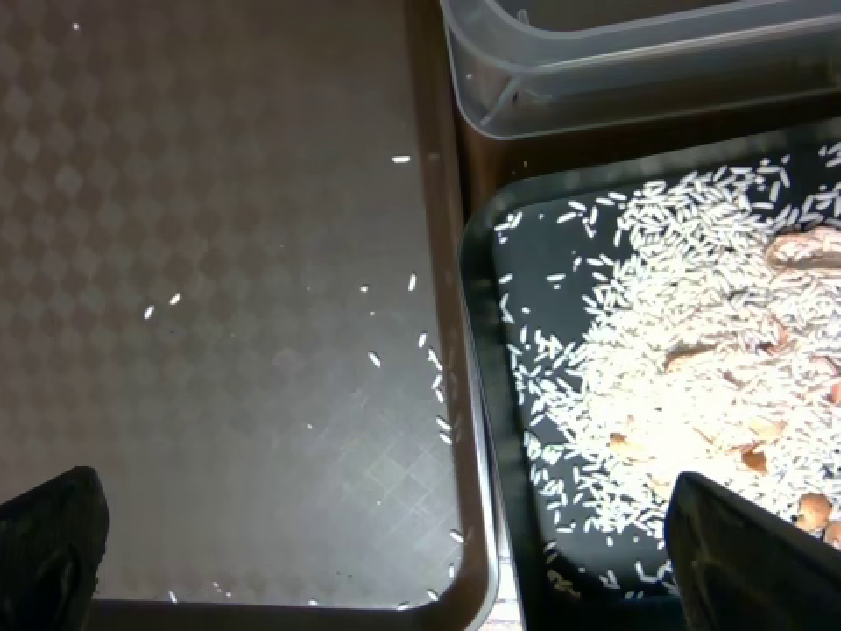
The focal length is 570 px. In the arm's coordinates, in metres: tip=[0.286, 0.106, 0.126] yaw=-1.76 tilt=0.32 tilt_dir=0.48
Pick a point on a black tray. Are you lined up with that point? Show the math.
Black tray: at (542, 248)
Where the gripper would land: (448, 342)
Gap right in the picture ≈ 0.034 m
Gap up in the picture ≈ 0.037 m
Picture right, in the arm's axes = (cos(yaw), sin(yaw)) = (cos(-1.76), sin(-1.76)) = (-0.188, -0.982)
Picture up, in the arm's axes = (-sin(yaw), cos(yaw)) = (0.982, -0.188)
Move = gap right × picture right + gap up × picture up = 0.034 × (-0.188, -0.982) + 0.037 × (0.982, -0.188) = (0.030, -0.040) m
New position = tip + move = (0.286, 0.106) + (0.030, -0.040) = (0.316, 0.066) m
Distance to move = √(0.030² + (-0.040)²) = 0.050 m
Lined up (within 0.02 m)? 0.050 ≥ 0.02, so no
